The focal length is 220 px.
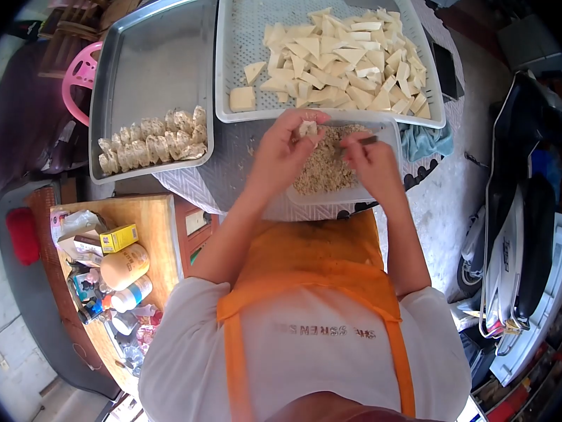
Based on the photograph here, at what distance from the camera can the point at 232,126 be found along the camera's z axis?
1.275 feet

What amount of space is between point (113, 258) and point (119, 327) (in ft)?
1.062

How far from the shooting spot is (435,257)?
3.699 ft

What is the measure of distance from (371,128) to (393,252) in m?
0.227

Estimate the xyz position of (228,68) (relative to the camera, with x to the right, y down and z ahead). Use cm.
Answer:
(-10.4, -29.1, 36.1)

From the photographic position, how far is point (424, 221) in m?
1.099

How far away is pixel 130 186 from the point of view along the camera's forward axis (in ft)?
3.443

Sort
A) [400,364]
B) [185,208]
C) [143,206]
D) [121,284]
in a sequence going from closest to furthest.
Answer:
[400,364] < [121,284] < [143,206] < [185,208]

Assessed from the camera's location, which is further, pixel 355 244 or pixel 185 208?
pixel 185 208

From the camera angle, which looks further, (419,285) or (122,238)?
(122,238)

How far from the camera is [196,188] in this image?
0.412 m

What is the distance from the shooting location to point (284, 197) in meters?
0.419

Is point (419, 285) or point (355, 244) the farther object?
point (355, 244)

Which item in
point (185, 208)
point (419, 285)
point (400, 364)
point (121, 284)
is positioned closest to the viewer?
point (400, 364)

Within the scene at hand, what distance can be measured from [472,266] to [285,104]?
1270 mm

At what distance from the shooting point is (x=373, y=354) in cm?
16.7

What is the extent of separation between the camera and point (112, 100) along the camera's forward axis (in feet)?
1.180

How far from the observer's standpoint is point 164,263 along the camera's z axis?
0.587m

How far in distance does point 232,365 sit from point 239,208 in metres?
0.194

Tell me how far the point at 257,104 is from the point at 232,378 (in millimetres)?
419

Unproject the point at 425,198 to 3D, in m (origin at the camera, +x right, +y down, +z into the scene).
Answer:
(0.864, -0.085, 1.084)

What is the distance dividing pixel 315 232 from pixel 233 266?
18.3 centimetres

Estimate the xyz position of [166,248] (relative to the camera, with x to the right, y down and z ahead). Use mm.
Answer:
(-347, 111, 584)
